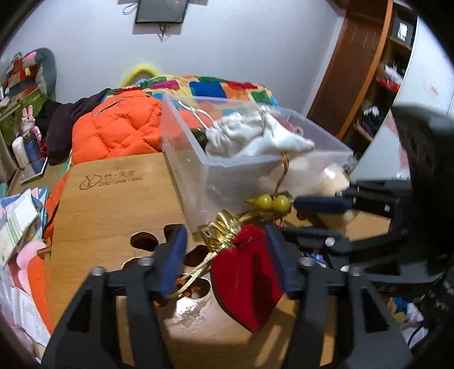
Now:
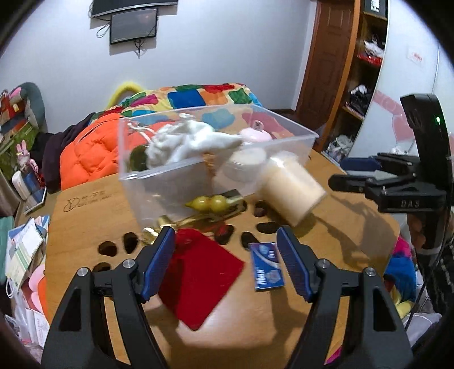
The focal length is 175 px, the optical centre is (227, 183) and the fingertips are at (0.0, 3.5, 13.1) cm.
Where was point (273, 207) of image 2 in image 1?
[318, 213]
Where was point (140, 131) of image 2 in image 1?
[193, 112]
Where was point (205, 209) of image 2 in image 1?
[269, 208]
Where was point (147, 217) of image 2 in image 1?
[204, 209]
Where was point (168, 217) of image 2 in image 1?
[229, 212]
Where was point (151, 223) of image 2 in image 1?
[206, 217]
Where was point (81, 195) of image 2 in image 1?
[104, 173]
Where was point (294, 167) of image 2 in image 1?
[342, 180]
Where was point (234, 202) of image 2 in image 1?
[290, 204]
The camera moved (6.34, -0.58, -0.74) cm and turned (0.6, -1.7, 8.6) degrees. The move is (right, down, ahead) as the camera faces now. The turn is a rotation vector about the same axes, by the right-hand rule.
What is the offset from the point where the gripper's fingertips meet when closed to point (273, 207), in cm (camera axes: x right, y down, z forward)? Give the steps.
In image 1: (318, 213)
Lens distortion: too large to triangulate
Depth: about 18.6 cm
Right of the camera: about 5.1 cm
Down from the camera: about 2.7 cm
From the fingertips = (right, down, depth) - fingertips = (5.1, 2.7, 18.6) - (0.0, 3.5, 13.1) = (5.1, -0.8, 5.5) cm
If I closed now, would that point be between the fingertips? no
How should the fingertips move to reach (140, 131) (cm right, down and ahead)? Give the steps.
In image 1: (193, 112)
Lens distortion: too large to triangulate
Depth: about 19.2 cm
Right of the camera: about -10.9 cm
Down from the camera: about -6.5 cm
From the fingertips = (right, down, depth) - fingertips = (-10.9, -6.5, 19.2) - (0.0, 3.5, 13.1) = (-10.9, -10.0, 6.1) cm
If I closed now, would that point be between the fingertips? no
